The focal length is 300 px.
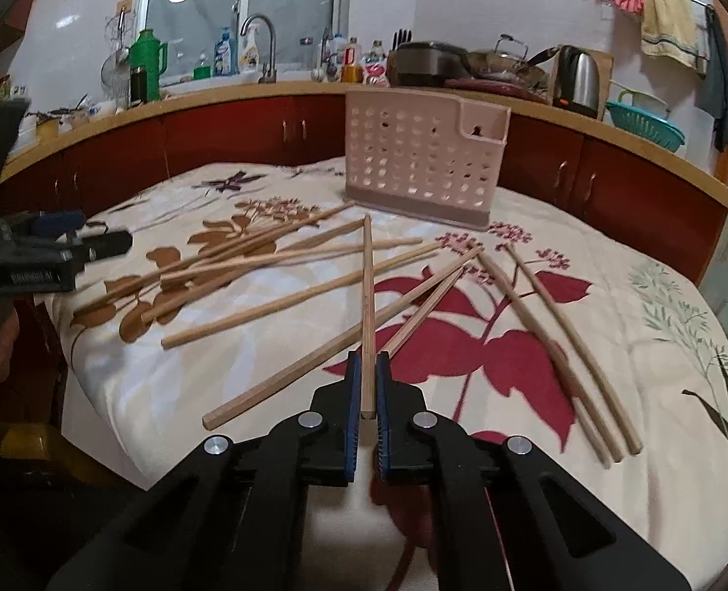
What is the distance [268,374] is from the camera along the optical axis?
0.16 meters

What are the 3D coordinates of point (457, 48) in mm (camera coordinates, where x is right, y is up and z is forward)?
(376, 1000, 873)

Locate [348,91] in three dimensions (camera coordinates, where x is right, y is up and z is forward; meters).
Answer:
(-0.019, 0.231, 0.286)

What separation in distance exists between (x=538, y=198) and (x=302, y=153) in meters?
0.72

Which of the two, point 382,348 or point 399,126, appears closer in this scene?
point 382,348

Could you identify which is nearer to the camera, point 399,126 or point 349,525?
point 349,525

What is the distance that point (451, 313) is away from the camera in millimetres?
209

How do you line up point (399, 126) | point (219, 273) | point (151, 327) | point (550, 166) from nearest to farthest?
point (151, 327), point (219, 273), point (399, 126), point (550, 166)

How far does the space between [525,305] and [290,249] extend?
0.21 m

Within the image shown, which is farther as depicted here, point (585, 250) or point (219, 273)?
point (585, 250)

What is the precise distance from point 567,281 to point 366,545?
0.28m

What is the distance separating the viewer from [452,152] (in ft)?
0.93

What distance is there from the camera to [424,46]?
0.85m

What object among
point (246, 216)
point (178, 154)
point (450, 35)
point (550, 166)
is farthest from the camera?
point (450, 35)

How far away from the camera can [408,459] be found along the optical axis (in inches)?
2.49

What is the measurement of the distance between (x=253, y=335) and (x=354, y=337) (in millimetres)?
65

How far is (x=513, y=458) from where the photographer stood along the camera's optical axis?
0.182 ft

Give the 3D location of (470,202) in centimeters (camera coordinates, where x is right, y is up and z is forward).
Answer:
(11.9, 10.3, 31.0)

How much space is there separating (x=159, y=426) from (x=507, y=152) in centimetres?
84.1

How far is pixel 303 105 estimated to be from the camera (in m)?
0.80

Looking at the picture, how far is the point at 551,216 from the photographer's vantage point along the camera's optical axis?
0.42 metres

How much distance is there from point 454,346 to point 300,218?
0.754 feet

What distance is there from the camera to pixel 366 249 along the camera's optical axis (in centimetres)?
24.6
